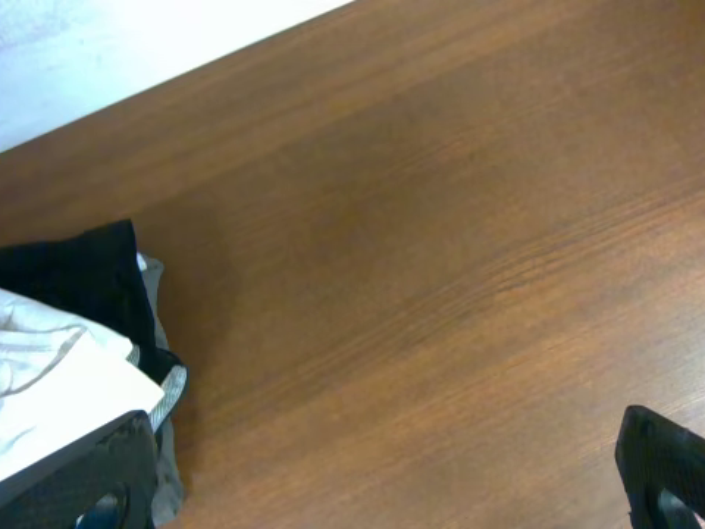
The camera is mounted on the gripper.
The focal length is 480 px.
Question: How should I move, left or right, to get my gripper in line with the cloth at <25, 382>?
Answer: left

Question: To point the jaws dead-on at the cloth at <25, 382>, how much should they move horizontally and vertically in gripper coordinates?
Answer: left: 28.2 centimetres; down: 17.0 centimetres

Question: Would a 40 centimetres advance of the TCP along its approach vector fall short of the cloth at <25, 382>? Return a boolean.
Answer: false

